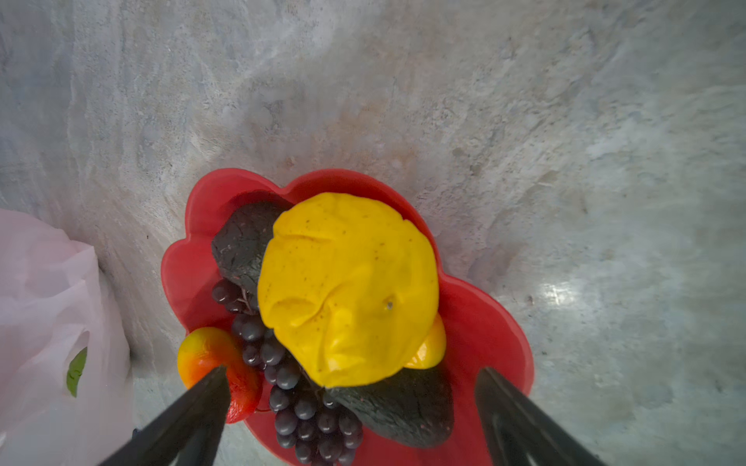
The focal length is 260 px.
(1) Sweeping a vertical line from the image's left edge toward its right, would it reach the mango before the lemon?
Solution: Yes
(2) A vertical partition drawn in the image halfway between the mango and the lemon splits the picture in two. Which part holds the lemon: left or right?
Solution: Right
